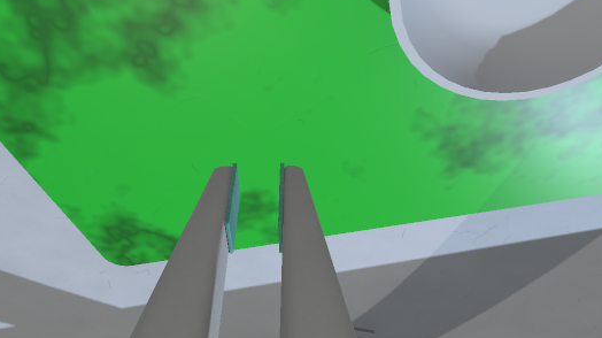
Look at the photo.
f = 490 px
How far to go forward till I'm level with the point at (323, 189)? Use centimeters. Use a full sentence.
Moving straight along its axis, the tool tip reaches the level of the point at (323, 189) after 7 centimeters.
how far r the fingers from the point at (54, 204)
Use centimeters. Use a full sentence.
Measured at the fingertips, my distance to the point at (54, 204) is 15 centimeters.
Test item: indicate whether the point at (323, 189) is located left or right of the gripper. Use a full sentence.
The side of the gripper that the point at (323, 189) is on is the right.
